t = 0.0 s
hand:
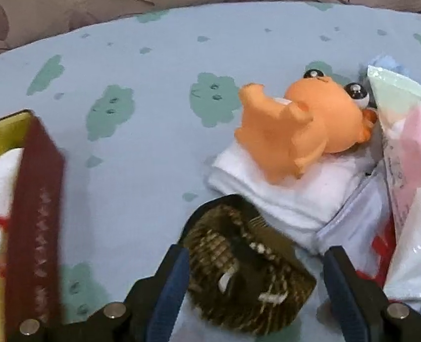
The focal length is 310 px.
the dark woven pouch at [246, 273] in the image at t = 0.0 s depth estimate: 13.3 cm.
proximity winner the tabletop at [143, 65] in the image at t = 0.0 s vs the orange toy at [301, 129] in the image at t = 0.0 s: The orange toy.
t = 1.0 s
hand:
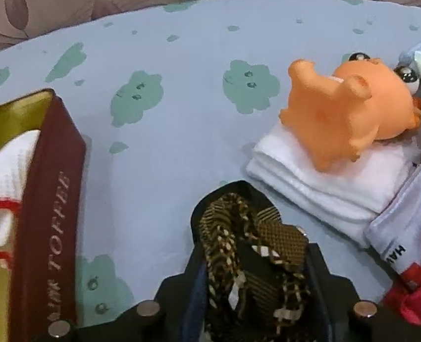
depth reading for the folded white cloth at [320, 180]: 14.4 cm.
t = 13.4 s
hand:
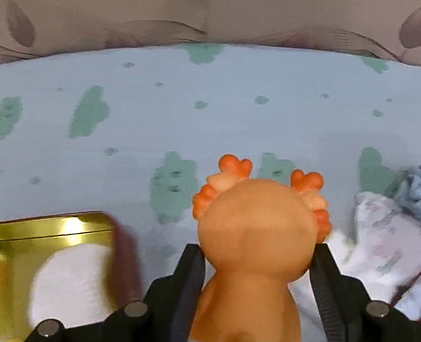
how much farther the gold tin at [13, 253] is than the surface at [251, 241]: 13.0 cm.
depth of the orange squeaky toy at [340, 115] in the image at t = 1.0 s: 11.8 cm.
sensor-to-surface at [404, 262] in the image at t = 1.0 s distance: 11.0 cm.
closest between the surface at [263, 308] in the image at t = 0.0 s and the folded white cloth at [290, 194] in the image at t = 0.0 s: The surface at [263, 308] in the image at t = 0.0 s.
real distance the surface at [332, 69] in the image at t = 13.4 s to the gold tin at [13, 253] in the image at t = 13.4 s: 39.1 cm.
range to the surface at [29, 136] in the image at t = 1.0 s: 17.1 cm.
